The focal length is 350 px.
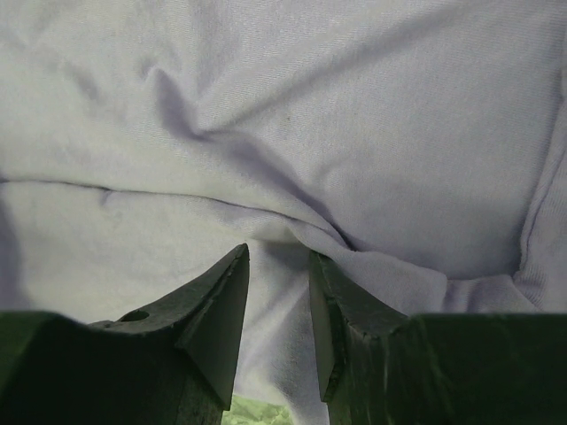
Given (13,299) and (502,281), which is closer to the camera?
(502,281)

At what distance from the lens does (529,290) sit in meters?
0.12

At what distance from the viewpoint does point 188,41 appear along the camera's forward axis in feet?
0.48

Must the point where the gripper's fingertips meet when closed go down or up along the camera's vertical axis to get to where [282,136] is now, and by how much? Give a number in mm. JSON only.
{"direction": "up", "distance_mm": 49}

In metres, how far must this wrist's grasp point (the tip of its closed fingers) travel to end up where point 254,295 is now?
0.03

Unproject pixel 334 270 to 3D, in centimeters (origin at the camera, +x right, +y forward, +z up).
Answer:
(1.4, 11.1, -1.9)

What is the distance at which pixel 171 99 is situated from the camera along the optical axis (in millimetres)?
158

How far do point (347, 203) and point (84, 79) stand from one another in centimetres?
14.8

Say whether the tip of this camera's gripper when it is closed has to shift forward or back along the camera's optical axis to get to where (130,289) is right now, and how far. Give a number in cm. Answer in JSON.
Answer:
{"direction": "forward", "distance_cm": 5.6}

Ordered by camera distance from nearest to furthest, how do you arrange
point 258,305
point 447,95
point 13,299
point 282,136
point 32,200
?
1. point 447,95
2. point 282,136
3. point 258,305
4. point 32,200
5. point 13,299

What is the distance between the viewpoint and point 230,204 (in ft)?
0.53

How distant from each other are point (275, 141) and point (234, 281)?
61 mm

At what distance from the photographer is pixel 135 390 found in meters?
0.05

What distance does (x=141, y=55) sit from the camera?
0.16m

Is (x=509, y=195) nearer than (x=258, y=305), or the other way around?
(x=509, y=195)

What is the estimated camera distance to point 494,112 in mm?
110

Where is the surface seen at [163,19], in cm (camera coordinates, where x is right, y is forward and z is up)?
(-5.5, 14.9, 8.2)

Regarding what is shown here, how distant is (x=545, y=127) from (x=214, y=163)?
0.398ft

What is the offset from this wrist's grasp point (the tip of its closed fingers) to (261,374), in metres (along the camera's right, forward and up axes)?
(-0.008, 0.008, -0.056)

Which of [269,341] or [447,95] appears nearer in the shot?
[447,95]

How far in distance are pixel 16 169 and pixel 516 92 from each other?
26.3 cm

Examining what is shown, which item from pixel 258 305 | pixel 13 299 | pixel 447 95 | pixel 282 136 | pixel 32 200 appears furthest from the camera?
pixel 13 299

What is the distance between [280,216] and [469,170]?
75mm

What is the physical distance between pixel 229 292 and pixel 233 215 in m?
0.06

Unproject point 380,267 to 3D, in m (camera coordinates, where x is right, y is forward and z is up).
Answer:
(0.035, 0.137, -0.023)

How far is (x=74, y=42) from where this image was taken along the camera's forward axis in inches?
6.78

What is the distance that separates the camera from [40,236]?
0.734 ft
